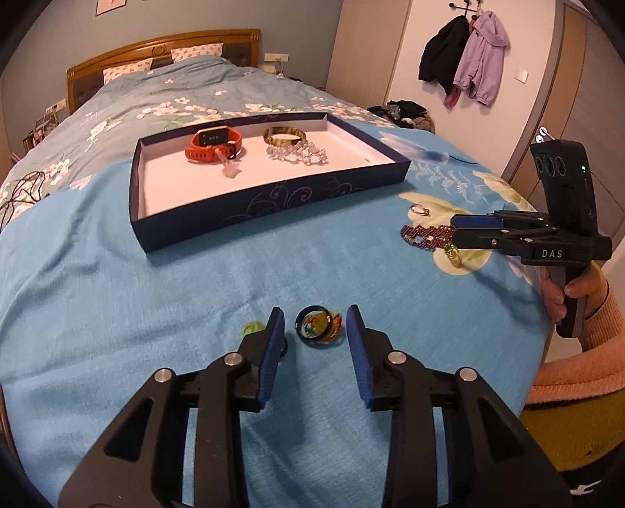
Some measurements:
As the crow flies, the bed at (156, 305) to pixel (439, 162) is 0.46 meters.
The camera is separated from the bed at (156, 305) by 0.13 meters.
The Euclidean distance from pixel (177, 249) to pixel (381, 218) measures 0.18 meters.
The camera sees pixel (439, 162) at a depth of 0.38 meters.
